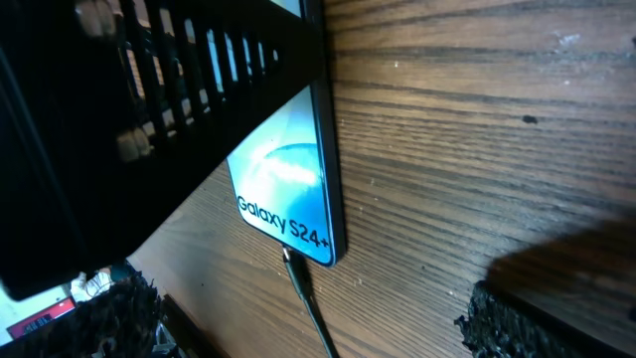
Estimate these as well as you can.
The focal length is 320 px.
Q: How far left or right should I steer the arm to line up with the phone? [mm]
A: 14 mm left.
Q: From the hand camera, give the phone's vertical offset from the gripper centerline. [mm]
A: 18 mm up.
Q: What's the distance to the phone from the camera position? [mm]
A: Around 139 mm.
